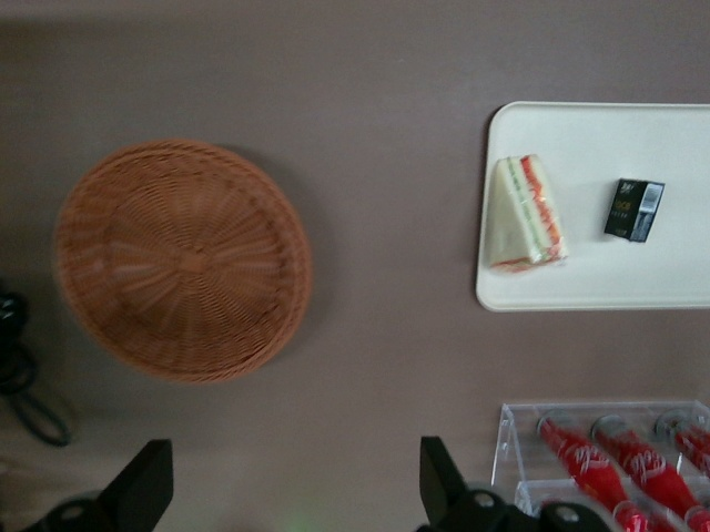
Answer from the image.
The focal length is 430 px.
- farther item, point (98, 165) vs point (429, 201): Point (429, 201)
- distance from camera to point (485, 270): 57.3cm
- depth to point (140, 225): 52.3cm
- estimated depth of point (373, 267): 56.5cm
